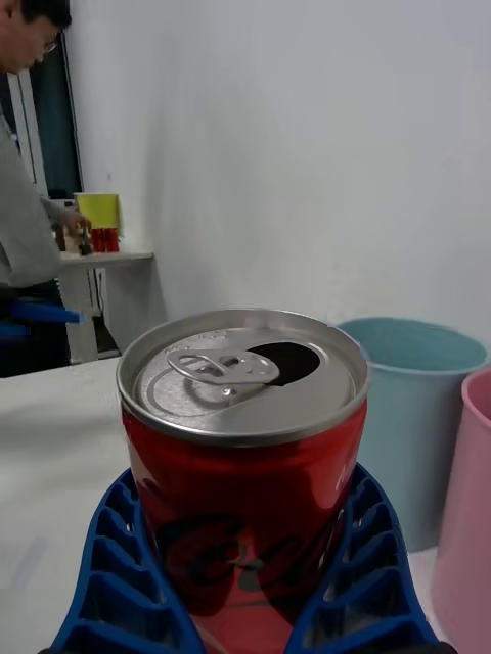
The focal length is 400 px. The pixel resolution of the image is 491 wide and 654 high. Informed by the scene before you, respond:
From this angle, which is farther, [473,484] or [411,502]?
[411,502]

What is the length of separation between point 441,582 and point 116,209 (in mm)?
2150

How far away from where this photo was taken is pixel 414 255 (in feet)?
1.708

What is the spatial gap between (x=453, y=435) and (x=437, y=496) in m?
0.073

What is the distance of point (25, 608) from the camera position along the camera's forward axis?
0.384 metres

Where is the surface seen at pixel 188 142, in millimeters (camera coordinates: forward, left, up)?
(1139, 150, 535)

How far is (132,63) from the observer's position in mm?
1481

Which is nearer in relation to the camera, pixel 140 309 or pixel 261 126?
pixel 261 126

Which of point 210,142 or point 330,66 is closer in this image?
point 330,66

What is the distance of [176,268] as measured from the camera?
4.673 feet

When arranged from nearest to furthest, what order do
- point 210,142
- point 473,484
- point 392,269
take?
1. point 473,484
2. point 392,269
3. point 210,142

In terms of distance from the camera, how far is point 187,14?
3.313 feet

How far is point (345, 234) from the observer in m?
0.630

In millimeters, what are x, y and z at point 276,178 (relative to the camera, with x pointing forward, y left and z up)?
(778, -69, 295)

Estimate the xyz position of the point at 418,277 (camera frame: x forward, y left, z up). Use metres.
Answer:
(0.519, -0.230, 0.068)

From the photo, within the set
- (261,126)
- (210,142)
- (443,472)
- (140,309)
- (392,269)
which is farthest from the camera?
(140,309)

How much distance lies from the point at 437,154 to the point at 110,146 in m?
1.911

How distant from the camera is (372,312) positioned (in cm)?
60.4

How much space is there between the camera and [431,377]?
0.357 meters

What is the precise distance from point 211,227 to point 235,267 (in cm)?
17.4

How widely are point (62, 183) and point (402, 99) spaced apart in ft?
10.202

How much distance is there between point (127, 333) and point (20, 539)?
211.3 centimetres

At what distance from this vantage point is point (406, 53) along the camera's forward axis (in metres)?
0.482
